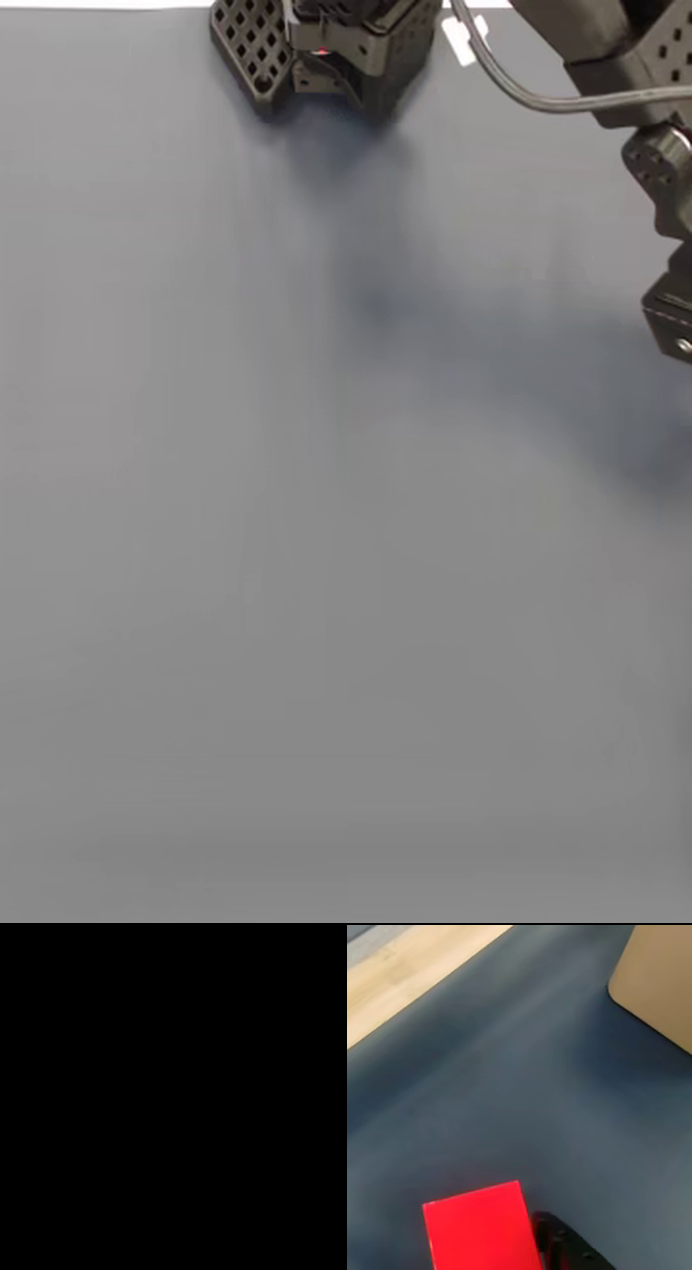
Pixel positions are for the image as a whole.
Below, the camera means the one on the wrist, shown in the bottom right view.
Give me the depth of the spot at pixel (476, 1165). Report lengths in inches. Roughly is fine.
around 7 in
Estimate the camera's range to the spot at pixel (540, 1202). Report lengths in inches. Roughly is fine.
around 7 in
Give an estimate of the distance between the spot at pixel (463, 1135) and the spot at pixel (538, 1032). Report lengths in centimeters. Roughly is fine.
around 5 cm
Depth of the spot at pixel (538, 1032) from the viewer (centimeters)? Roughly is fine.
around 21 cm
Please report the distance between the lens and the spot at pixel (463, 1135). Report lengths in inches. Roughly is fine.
around 7 in
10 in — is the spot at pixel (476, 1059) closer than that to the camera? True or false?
true
